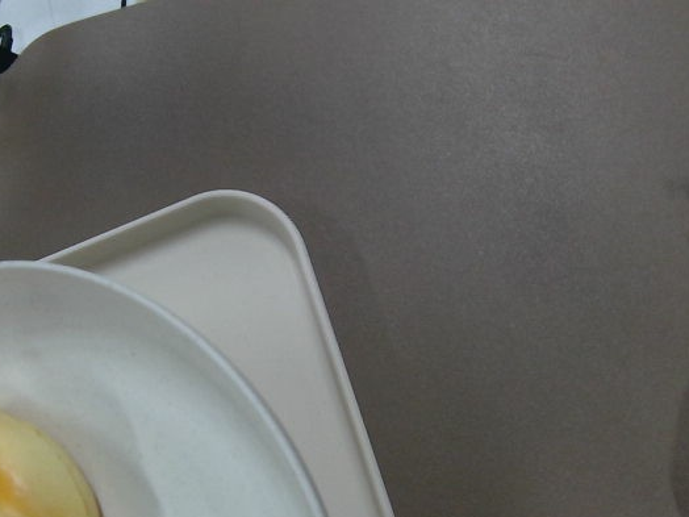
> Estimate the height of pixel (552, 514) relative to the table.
0 mm.
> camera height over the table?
220 mm.
